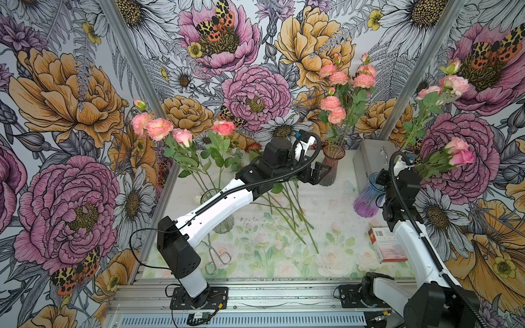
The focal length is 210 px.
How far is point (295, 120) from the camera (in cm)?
112.1
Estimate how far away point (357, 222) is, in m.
0.953
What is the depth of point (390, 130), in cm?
112.7
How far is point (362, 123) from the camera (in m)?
1.136
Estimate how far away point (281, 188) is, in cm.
106.2
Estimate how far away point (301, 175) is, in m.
0.623
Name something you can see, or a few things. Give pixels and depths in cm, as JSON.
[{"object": "grey metal box", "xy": [370, 157], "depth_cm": 100.1}, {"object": "dark pink glass vase", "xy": [332, 152], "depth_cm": 98.3}]
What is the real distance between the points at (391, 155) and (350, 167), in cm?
62.0
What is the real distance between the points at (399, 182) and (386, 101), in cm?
61.8
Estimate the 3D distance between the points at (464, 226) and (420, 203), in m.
0.208
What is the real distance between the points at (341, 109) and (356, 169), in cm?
44.4
